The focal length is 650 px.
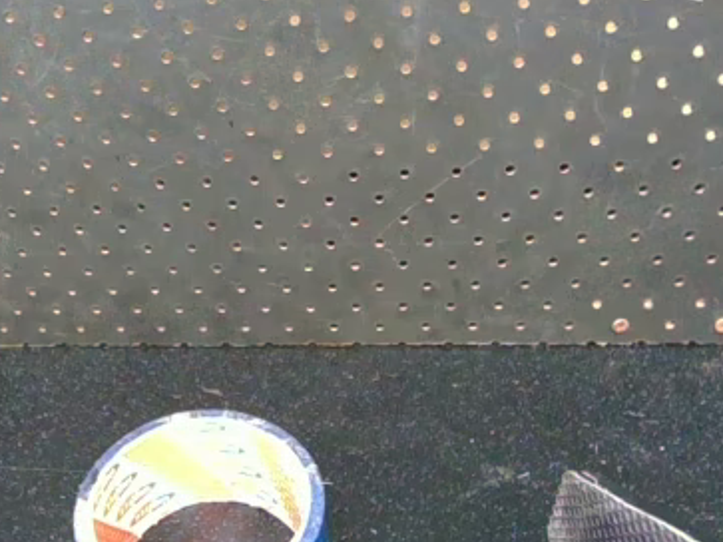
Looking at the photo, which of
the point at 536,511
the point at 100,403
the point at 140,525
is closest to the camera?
the point at 140,525

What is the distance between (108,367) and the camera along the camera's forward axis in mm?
368

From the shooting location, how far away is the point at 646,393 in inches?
13.86

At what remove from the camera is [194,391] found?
0.35m

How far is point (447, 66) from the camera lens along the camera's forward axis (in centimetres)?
32.3

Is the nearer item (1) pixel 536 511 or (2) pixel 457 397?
(1) pixel 536 511

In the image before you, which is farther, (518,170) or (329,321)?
(329,321)

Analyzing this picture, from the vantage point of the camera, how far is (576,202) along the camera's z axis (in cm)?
35.4

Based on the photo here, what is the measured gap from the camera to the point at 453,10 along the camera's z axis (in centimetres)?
31.3

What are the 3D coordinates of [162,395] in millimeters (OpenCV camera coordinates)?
(-110, 69, 347)

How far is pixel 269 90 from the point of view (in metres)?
0.32

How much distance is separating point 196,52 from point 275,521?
22.3cm

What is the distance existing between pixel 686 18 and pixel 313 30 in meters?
0.17

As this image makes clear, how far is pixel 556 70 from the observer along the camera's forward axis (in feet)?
1.07

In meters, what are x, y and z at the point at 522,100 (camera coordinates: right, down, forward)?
(0.075, -0.082, 0.332)

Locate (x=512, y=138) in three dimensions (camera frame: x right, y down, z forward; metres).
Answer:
(0.072, -0.065, 0.339)

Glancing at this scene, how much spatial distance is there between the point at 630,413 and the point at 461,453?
8.8cm

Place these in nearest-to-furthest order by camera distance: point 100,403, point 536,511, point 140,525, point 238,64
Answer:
point 140,525 → point 536,511 → point 238,64 → point 100,403

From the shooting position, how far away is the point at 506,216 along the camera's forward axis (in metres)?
0.36

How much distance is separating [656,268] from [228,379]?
23.6 cm

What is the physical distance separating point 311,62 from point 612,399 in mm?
224

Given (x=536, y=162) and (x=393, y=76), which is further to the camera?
(x=536, y=162)

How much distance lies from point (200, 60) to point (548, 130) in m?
0.17
